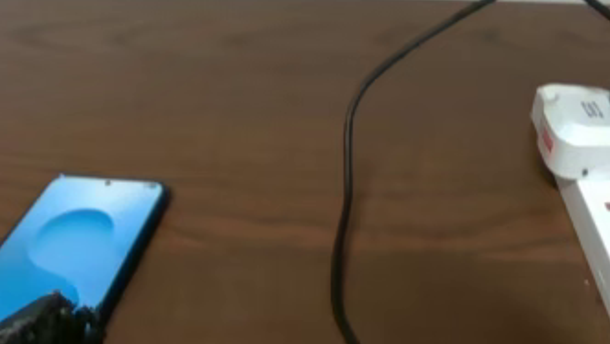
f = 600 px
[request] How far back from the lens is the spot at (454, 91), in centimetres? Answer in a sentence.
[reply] The distance between the camera and the spot at (454, 91) comes out to 45.5 cm.
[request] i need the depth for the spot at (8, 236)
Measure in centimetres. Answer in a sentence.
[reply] The spot at (8, 236) lies at roughly 35.2 cm from the camera.
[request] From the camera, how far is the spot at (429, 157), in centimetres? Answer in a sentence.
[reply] The spot at (429, 157) lies at roughly 39.4 cm from the camera.
